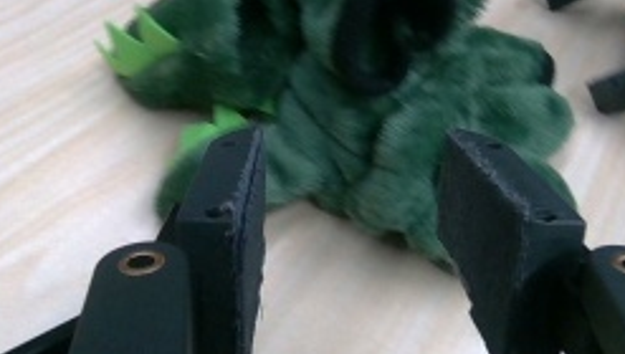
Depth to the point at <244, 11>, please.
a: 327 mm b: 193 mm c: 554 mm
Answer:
b
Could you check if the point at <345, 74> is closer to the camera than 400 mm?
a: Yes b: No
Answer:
a
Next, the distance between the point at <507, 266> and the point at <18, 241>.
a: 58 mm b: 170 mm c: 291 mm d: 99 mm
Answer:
b
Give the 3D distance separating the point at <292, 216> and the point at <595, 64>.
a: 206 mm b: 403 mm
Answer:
a
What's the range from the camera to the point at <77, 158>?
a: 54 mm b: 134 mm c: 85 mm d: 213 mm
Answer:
d
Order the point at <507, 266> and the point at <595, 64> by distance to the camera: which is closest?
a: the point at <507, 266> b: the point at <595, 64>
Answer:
a
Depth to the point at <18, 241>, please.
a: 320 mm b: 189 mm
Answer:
b
